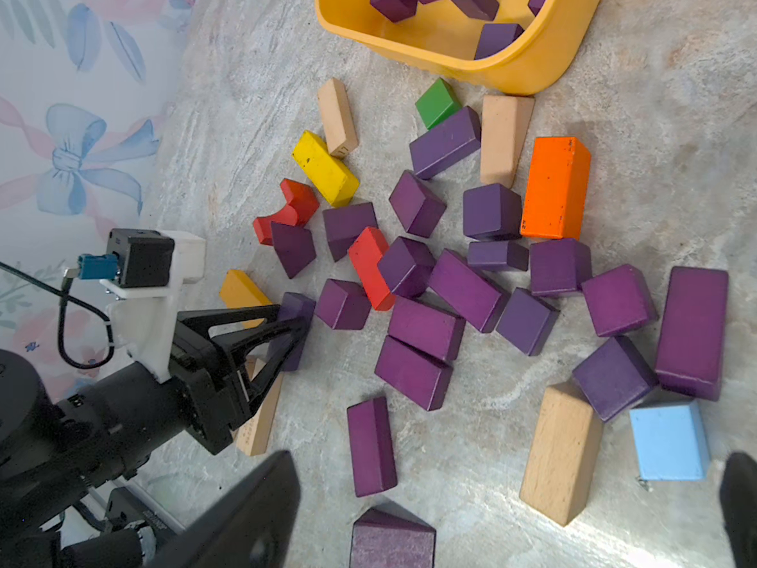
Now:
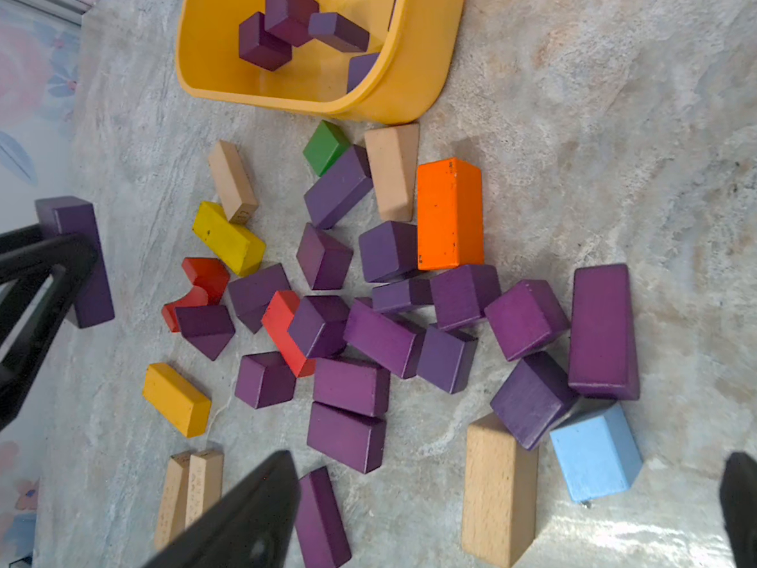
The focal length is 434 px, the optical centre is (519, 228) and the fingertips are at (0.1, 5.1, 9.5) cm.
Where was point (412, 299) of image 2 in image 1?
[508, 260]
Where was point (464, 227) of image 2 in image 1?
[571, 204]
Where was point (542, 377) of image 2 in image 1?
[630, 358]
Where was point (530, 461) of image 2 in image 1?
[597, 434]
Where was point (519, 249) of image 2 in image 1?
[618, 236]
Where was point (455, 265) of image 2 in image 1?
[558, 237]
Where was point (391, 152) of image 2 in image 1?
[506, 120]
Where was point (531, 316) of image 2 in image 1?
[629, 299]
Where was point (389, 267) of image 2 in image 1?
[490, 226]
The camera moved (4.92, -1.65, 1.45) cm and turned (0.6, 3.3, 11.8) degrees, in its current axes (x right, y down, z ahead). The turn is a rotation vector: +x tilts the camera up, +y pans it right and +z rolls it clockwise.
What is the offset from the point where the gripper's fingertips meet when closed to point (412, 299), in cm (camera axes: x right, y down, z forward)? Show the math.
Match in image 1: (508, 260)
Lens distortion: small
With the camera's turn undone = (508, 260) rotated by (-0.6, -3.3, -11.8) degrees = (490, 269)
Disparity in x = 490 - 412 = 78 px
Pixels from centre = 490 - 519 = -29 px
Depth = (focal length · move right - pixels from centre · move ahead) / disparity = (434 · 4.92 - (-29) · 1.45) / 78 = (2135.28 - (-42.05)) / 78 = 2177.33 / 78 = 27.9 cm
Right of the camera ≈ -6.8 cm
Down from the camera ≈ 4.2 cm
From the fingertips = (right, down, depth) - fingertips = (-6.8, 4.2, 27.9) - (0.1, 5.1, 9.5) = (-6.9, -0.9, 18.4) cm
Between the fingers? no
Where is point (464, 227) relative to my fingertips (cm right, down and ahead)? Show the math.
Match in image 1: (571, 204)
Lens distortion: small
With the camera's turn undone = (571, 204) rotated by (-0.6, -3.3, -11.8) degrees = (540, 201)
Disparity in x = 540 - 464 = 76 px
Pixels from centre = 540 - 519 = 21 px
Depth = (focal length · move right - pixels from centre · move ahead) / disparity = (434 · 4.92 - 21 · 1.45) / 76 = (2135.28 - 30.45) / 76 = 2104.83 / 76 = 27.7 cm
Right of the camera = (x - centre x) · depth / focal length = (464 - 519) · 27.7 / 434 = -3.5 cm
Down from the camera = (y - centre y) · depth / focal length = (227 - 228) · 27.7 / 434 = -0.1 cm
From the fingertips = (right, down, depth) - fingertips = (-3.5, -0.1, 27.7) - (0.1, 5.1, 9.5) = (-3.6, -5.2, 18.2) cm
Between the fingers? no
